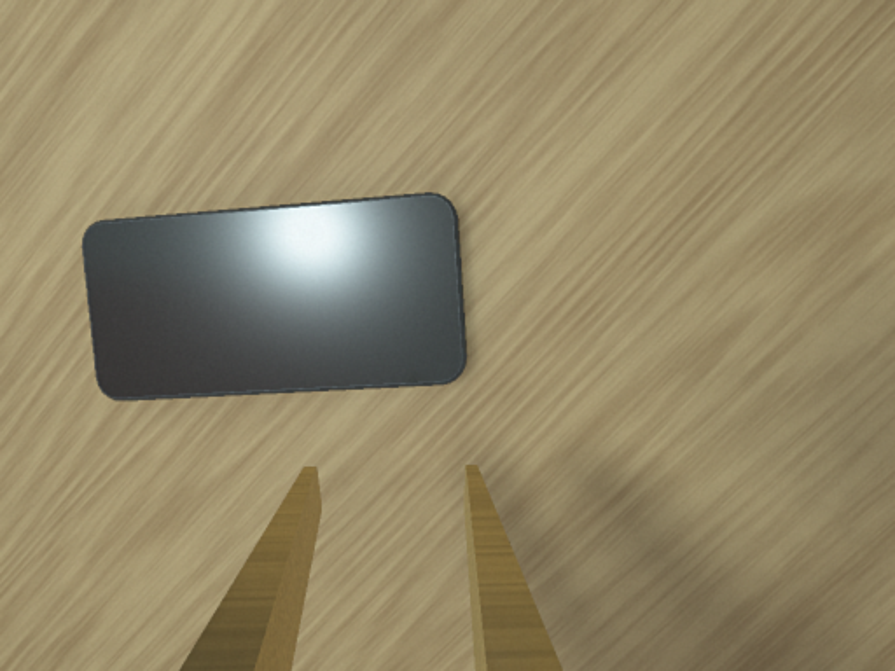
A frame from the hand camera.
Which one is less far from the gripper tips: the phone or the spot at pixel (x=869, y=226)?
closer: the phone

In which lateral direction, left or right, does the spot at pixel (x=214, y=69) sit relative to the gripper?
It's left for the spot at pixel (x=214, y=69).

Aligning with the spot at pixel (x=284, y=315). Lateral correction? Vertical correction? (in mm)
Go 49 mm to the left and 5 mm up.

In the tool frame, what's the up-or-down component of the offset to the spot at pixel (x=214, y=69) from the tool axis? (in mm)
About 94 mm up.

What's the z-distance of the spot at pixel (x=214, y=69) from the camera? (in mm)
Roughly 237 mm.

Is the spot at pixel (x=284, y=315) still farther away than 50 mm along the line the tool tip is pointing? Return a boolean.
true

